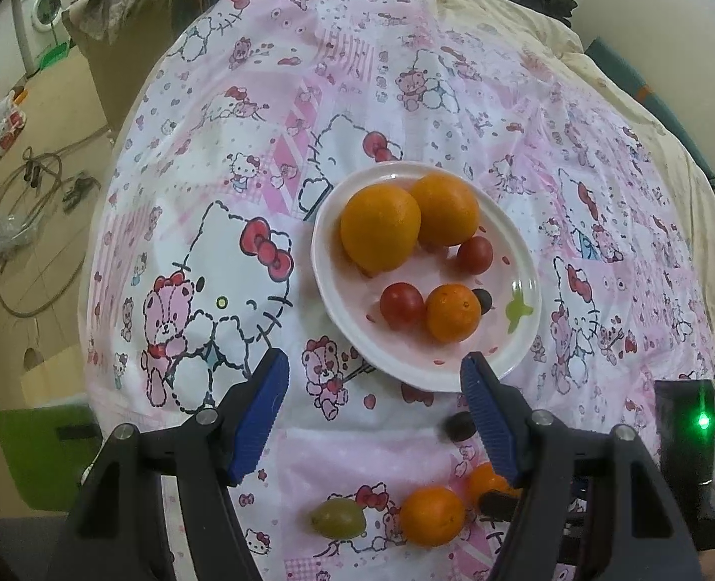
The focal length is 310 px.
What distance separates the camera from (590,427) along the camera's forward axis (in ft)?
0.709

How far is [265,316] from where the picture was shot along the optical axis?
18.7 cm

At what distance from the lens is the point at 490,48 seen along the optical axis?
0.481 metres

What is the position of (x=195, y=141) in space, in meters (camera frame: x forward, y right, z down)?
(0.222, -0.145, -0.128)

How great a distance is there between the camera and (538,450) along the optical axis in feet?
0.200

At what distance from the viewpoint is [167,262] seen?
17.8 centimetres

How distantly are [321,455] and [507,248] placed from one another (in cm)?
23.5

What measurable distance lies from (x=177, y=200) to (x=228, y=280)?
81 mm

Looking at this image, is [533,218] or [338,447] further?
[533,218]

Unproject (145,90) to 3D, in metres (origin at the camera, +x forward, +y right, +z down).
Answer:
(0.213, -0.225, -0.203)

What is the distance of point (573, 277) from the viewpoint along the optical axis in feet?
0.931

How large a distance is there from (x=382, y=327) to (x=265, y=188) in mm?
134

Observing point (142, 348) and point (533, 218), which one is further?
point (533, 218)

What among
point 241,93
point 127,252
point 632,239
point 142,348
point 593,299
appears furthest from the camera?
point 632,239

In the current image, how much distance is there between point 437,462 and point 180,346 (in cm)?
18.6

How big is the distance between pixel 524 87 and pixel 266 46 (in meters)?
0.425

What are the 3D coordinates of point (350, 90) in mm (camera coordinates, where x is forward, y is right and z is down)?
(297, -11, -225)

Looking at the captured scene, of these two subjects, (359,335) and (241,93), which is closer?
(359,335)

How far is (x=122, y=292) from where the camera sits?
0.574ft

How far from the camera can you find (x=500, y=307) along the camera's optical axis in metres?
0.250

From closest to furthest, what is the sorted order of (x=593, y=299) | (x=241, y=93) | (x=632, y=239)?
(x=241, y=93) → (x=593, y=299) → (x=632, y=239)

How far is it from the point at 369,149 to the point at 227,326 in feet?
0.675

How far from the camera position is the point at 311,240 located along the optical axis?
0.222 metres
